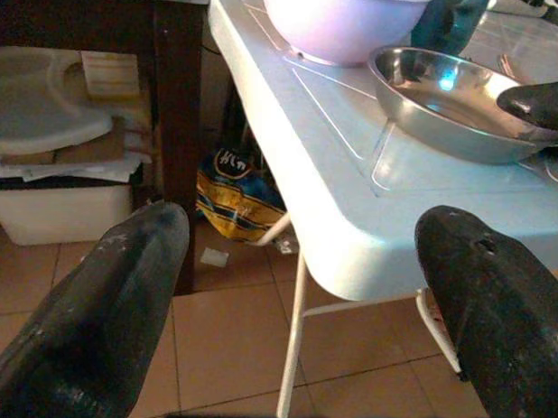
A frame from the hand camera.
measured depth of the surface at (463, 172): 23 centimeters
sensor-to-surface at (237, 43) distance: 34 centimeters
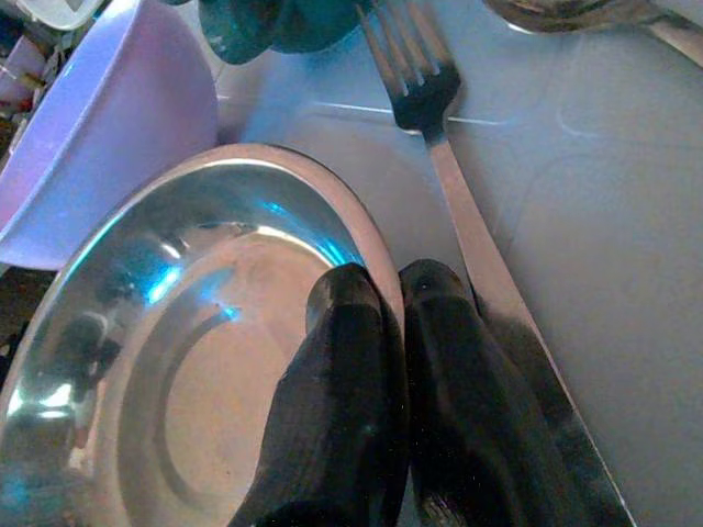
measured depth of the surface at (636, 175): 9 centimeters
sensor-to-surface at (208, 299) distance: 16 centimeters
